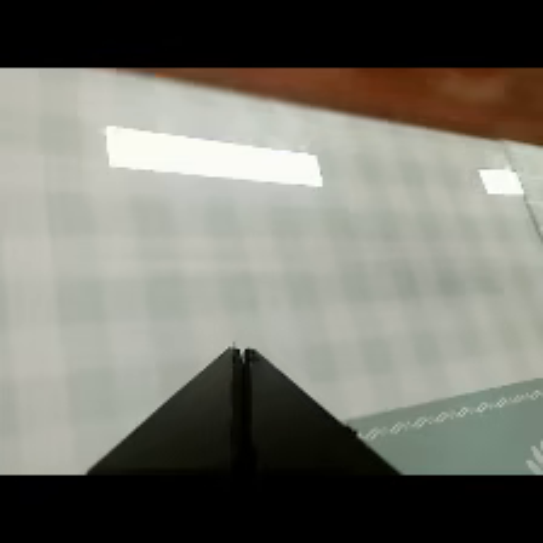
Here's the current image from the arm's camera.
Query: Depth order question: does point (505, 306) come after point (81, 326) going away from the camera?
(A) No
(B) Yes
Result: (B)
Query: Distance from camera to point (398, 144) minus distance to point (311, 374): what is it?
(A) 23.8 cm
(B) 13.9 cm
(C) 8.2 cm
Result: (A)
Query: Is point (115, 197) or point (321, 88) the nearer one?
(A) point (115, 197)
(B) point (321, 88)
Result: (A)
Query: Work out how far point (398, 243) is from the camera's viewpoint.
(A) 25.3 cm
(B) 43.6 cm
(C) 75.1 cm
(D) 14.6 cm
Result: (C)
